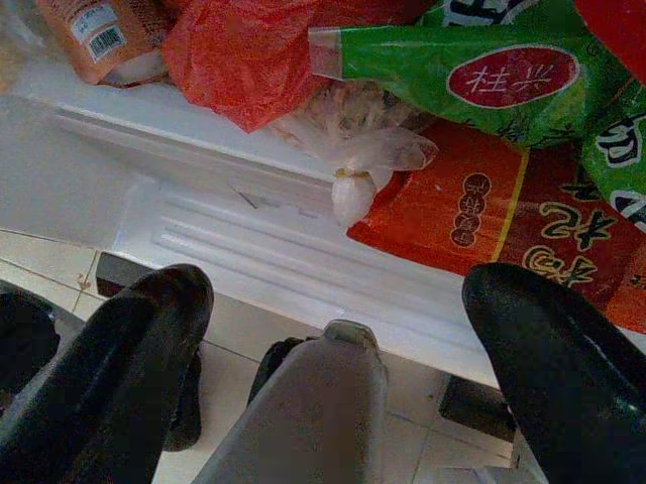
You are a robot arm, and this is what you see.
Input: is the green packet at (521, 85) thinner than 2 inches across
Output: Yes
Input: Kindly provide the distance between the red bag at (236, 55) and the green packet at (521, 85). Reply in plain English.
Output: The 3D distance between the red bag at (236, 55) and the green packet at (521, 85) comes to 4.1 inches.
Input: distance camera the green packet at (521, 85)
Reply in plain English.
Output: Looking through the camera, the green packet at (521, 85) is about 5.1 inches away.
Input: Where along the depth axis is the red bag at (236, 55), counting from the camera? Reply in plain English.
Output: The estimated depth of the red bag at (236, 55) from the camera is 6.3 inches.
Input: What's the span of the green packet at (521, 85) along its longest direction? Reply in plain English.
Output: The longest visible dimension of the green packet at (521, 85) is 3.5 inches.
